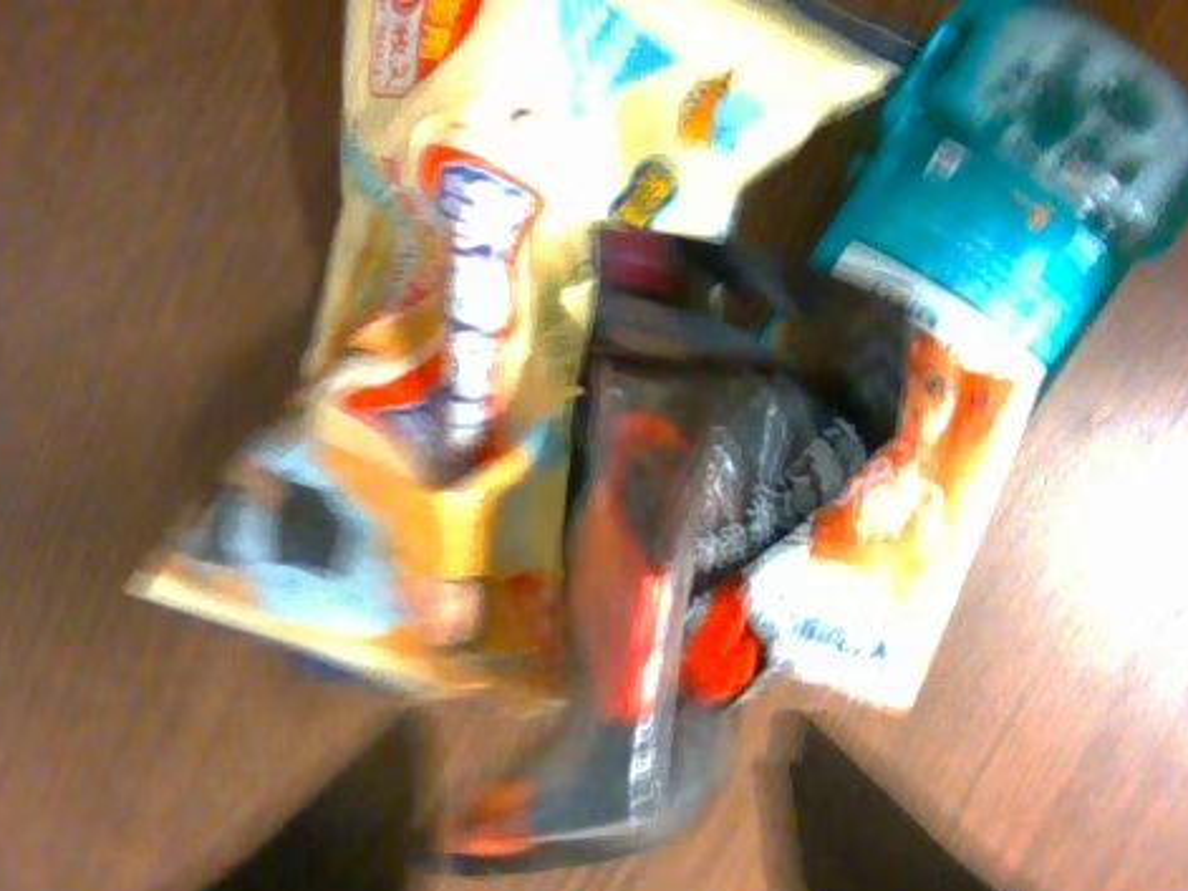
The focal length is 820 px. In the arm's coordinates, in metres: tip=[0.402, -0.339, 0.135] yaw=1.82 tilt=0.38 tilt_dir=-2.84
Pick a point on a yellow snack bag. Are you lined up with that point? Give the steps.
Yellow snack bag: pixel (551, 114)
Going straight down, the gripper lands at: (611, 548)
Offset right in the image ~ -0.014 m
Offset up in the image ~ 0.105 m
Image right, in the arm's axes = (cos(yaw), sin(yaw)) = (cos(1.82), sin(1.82)) = (-0.247, 0.969)
Image up, in the arm's axes = (-sin(yaw), cos(yaw)) = (-0.969, -0.247)
Move = offset right * image right + offset up * image up = -0.014 * (-0.247, 0.969) + 0.105 * (-0.969, -0.247) = (-0.098, -0.040) m
Goal = tip + move = (0.402, -0.339) + (-0.098, -0.040) = (0.304, -0.379) m
Distance to move = sqrt((-0.098)**2 + (-0.040)**2) = 0.106 m
Lined up (within 0.02 m)? 0.106 >= 0.02, so no
